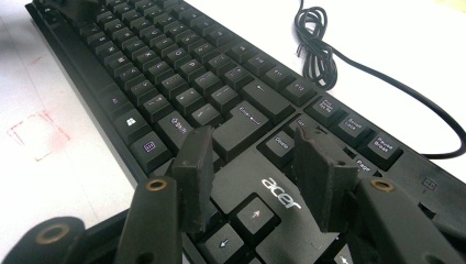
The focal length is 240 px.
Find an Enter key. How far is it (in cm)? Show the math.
Location: (247, 123)
Endpoints: (229, 119), (250, 144)
Apparent size = √((250 - 229)² + (144 - 119)²) = 33 px
Actual size ≈ 2.0 cm
Distance from the camera = focal length × actual size / apparent size = 240 × 2.0 / 33 = 14.5 cm
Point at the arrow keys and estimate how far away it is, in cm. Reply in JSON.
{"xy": [253, 215], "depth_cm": 11.3}
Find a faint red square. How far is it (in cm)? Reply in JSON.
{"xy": [39, 134], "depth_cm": 16.7}
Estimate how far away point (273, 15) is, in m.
0.257
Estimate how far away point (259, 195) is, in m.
0.122
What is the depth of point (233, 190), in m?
0.123
